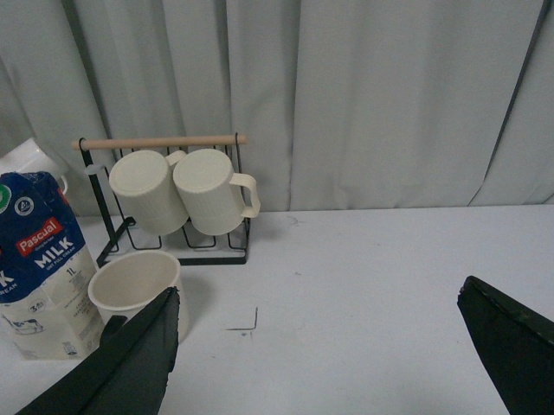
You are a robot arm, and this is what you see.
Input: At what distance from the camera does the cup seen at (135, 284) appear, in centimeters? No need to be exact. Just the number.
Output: 41
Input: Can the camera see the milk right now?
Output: yes
